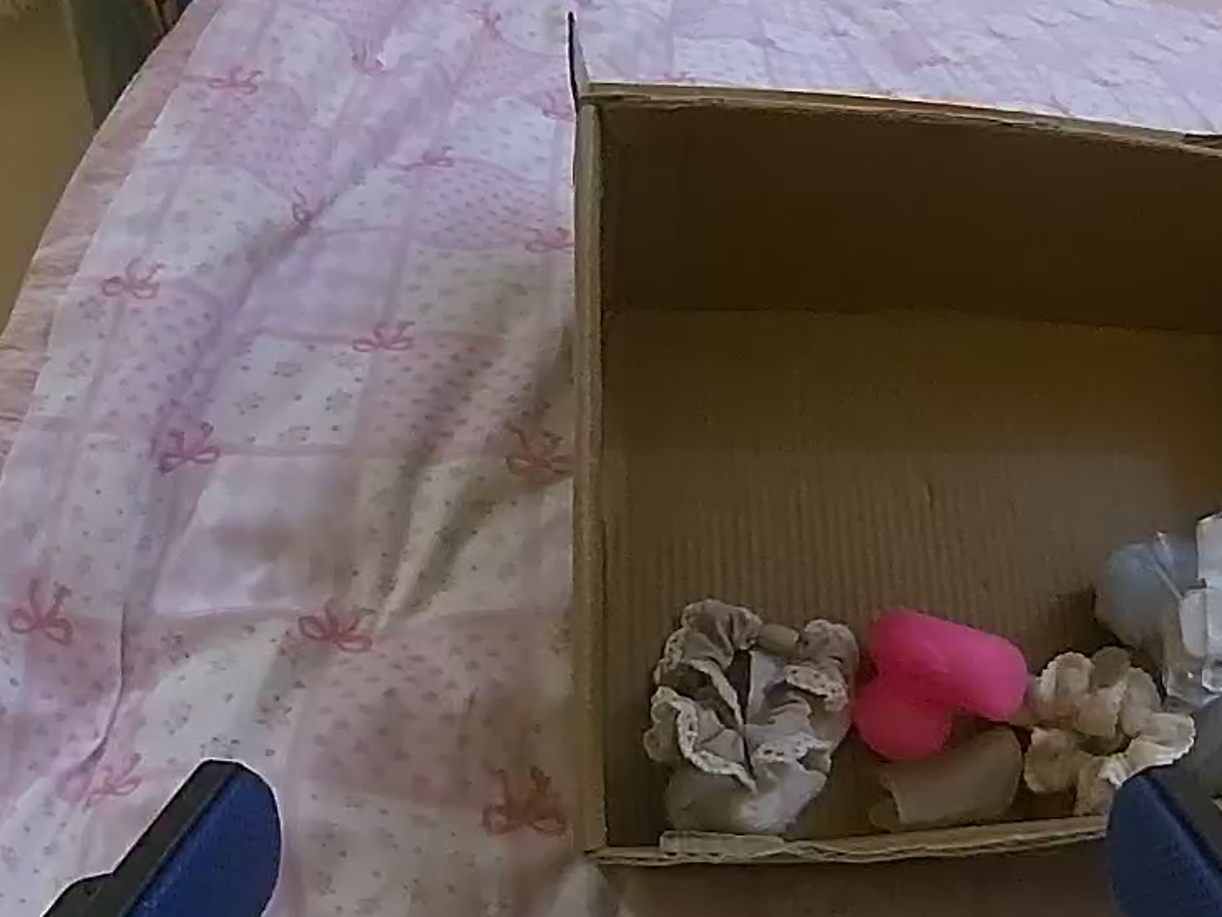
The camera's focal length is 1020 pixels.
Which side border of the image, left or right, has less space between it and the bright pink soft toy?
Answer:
right
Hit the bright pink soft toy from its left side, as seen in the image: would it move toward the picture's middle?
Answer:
no
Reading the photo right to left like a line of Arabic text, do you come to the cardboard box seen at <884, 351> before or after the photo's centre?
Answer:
before
